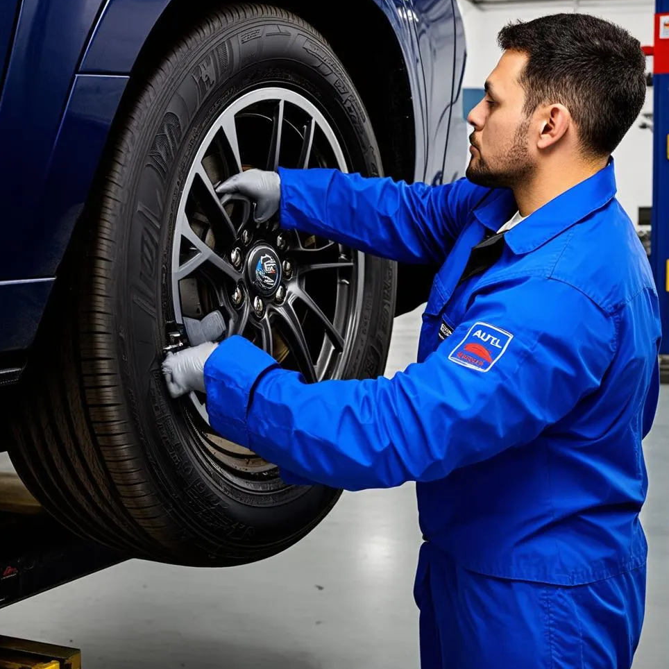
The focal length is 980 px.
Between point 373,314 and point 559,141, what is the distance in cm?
58

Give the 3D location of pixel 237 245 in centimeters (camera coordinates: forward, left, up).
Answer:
(156, 15, 14)

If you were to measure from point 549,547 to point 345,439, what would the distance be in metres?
0.37

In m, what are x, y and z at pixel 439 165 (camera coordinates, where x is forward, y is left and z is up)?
(2.22, -0.24, 0.38)

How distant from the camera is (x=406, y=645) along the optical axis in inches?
89.2

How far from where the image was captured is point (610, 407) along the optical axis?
140 centimetres

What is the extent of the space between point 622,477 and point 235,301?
650 mm

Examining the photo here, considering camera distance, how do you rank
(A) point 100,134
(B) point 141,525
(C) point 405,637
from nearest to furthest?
1. (A) point 100,134
2. (B) point 141,525
3. (C) point 405,637

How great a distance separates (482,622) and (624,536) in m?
0.26

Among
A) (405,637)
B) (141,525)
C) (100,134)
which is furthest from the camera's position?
(405,637)

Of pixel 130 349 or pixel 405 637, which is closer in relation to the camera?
pixel 130 349

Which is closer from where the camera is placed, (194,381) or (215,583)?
(194,381)

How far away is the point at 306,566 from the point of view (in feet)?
9.03

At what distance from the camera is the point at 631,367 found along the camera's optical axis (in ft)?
4.49

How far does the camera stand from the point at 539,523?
55.4 inches

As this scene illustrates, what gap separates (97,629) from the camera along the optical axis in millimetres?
2370

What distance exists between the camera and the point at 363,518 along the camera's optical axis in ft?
10.5

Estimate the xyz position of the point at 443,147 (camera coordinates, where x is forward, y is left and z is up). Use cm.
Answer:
(225, -25, 43)

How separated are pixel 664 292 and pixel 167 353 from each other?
5.41 meters

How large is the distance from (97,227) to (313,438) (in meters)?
0.39

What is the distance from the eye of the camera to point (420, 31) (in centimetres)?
200

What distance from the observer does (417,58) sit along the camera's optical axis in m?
2.00

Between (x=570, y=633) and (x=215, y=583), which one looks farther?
(x=215, y=583)
